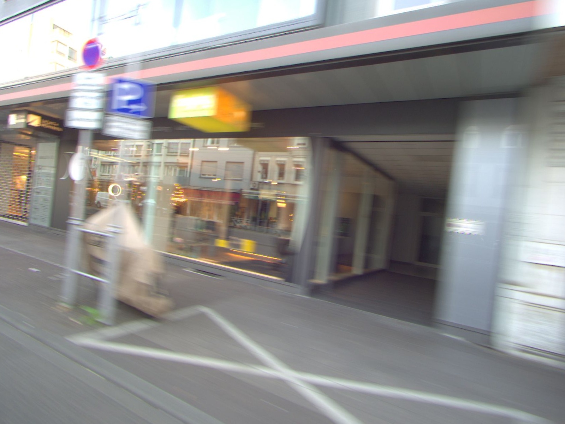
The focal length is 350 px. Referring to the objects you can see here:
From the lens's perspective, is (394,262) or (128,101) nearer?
(128,101)

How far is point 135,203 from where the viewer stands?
1463cm

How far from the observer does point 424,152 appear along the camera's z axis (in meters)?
7.28

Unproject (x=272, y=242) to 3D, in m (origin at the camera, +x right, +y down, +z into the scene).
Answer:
(-0.30, 0.85, 10.16)

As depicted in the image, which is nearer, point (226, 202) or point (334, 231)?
point (334, 231)

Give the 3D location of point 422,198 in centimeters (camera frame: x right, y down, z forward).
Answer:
(620, -56, 1561)

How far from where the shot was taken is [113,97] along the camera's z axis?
4044 millimetres

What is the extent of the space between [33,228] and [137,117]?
10.3 m

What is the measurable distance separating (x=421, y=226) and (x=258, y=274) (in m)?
10.1

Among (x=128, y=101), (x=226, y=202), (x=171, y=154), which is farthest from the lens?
(x=226, y=202)

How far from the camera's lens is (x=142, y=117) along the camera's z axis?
4.15 m

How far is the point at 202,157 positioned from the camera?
11557 mm

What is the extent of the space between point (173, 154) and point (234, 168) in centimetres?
412

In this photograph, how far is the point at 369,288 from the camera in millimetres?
8172

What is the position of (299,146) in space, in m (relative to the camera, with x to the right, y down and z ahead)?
(0.40, -1.47, 8.18)

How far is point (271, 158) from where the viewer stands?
10321 millimetres

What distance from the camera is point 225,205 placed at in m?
15.0

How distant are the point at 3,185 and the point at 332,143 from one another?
14634 millimetres

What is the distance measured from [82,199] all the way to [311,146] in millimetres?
9423

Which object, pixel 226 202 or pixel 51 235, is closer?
pixel 51 235

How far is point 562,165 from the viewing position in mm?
4709

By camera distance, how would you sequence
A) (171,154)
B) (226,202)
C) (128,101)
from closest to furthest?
(128,101)
(171,154)
(226,202)

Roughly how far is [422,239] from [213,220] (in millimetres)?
9608
